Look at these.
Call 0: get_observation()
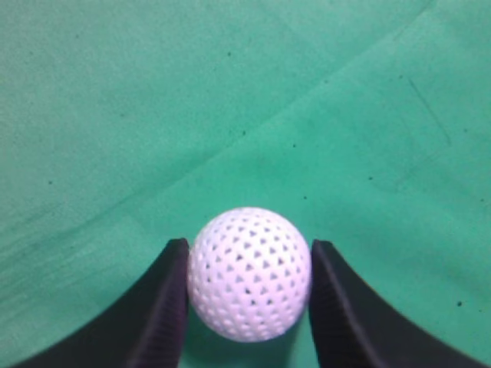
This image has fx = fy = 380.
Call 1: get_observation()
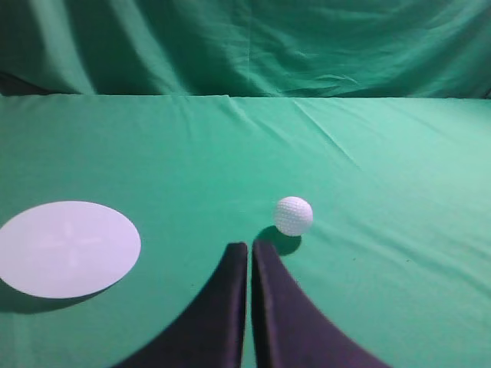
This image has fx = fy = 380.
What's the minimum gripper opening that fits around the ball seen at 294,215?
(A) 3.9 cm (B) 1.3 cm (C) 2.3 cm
A
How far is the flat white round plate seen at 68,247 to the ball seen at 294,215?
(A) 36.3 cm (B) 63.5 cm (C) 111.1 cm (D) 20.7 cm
D
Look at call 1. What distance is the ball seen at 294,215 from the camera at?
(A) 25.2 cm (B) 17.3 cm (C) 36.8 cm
C
